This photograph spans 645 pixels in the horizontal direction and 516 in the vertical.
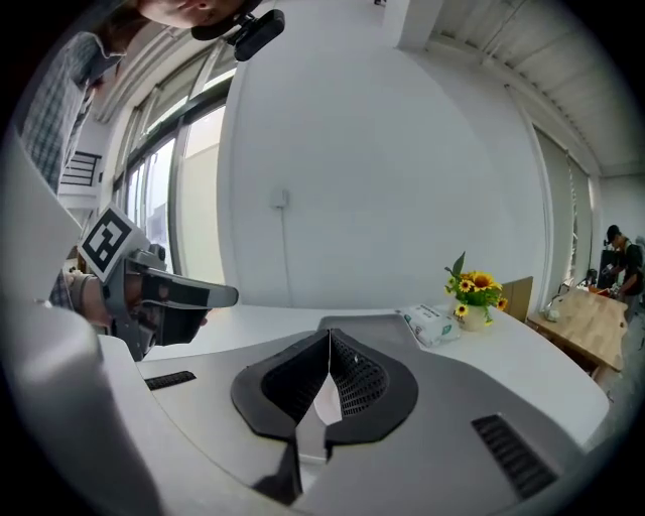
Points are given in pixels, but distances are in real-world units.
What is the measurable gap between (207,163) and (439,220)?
1817mm

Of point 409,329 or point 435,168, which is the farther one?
point 435,168

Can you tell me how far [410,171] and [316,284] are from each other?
68.3 cm

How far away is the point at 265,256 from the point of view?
715 mm

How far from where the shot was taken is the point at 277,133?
2.092ft

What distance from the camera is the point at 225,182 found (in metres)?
0.681

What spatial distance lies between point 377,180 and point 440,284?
1.895ft

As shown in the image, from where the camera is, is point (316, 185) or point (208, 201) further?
point (208, 201)

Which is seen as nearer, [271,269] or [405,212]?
[405,212]

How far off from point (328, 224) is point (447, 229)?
569mm

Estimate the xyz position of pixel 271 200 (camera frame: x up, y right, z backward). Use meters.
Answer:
(0.266, -0.259, -0.667)

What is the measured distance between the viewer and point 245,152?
2.189 feet

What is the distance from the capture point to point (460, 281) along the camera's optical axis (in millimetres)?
347

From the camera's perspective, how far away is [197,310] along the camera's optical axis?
132 millimetres

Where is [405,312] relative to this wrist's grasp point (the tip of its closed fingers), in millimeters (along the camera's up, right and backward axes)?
(-115, 242, -304)

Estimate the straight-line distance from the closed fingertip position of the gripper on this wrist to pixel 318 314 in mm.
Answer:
492

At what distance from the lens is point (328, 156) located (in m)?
0.629

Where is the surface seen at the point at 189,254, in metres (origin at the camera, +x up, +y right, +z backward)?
(0.022, -1.313, -1.173)

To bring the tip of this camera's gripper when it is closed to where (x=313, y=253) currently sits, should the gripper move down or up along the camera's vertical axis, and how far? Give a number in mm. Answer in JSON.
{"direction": "up", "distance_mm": 68}

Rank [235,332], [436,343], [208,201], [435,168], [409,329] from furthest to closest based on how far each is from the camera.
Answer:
[208,201]
[435,168]
[235,332]
[409,329]
[436,343]

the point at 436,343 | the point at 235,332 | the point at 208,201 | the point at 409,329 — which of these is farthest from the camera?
the point at 208,201

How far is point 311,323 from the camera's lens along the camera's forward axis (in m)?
0.510

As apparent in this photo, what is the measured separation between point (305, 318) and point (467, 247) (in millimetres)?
826

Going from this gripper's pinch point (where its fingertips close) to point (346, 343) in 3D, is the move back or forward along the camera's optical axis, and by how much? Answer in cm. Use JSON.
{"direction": "back", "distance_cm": 1.9}

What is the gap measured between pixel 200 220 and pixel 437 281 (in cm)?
179.7

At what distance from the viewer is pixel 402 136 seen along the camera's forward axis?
1.881 feet

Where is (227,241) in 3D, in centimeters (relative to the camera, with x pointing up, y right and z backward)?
(8.0, -52.0, -71.2)
